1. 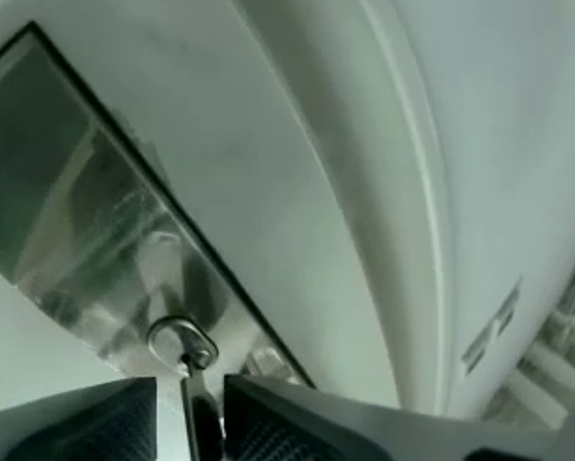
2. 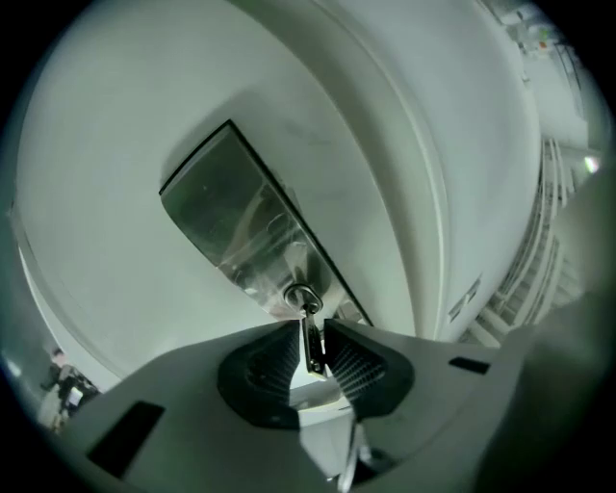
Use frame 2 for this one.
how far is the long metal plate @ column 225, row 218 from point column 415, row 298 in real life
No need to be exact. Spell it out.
twenty-seven centimetres

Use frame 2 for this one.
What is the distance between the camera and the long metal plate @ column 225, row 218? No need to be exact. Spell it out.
eight centimetres

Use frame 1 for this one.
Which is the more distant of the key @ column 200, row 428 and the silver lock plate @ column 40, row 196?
the key

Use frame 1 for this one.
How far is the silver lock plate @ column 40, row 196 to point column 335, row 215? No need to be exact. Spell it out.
twelve centimetres

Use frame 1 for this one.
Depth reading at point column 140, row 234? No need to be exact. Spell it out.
nine centimetres

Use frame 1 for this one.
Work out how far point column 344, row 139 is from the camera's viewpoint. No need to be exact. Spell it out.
fifteen centimetres

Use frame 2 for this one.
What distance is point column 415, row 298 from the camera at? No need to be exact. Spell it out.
twenty centimetres

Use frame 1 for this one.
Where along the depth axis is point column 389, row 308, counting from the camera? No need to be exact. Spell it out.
twenty-three centimetres

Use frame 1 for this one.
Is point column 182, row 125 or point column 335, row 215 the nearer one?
point column 182, row 125

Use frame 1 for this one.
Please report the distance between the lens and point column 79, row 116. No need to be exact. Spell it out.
six centimetres

